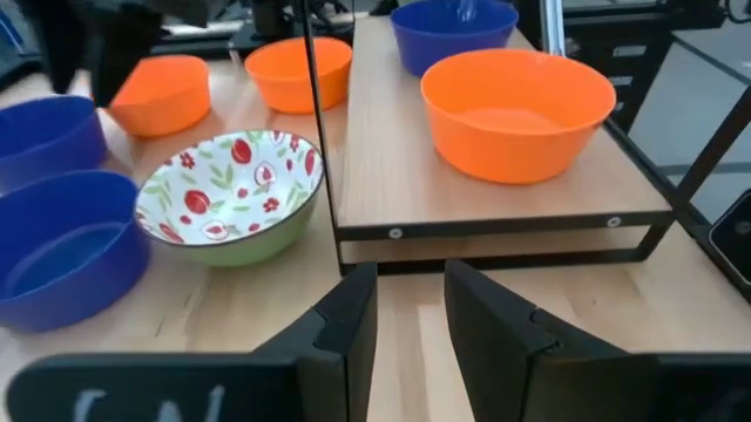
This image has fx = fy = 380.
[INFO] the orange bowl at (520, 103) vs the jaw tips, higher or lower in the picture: Higher
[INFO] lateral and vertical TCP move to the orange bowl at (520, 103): Right 0.10 m, up 0.04 m
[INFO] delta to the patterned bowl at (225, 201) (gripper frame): Left 0.13 m, down 0.03 m, forward 0.18 m
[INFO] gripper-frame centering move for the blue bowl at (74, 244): Left 0.24 m, down 0.06 m
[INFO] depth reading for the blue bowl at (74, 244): 0.29 m
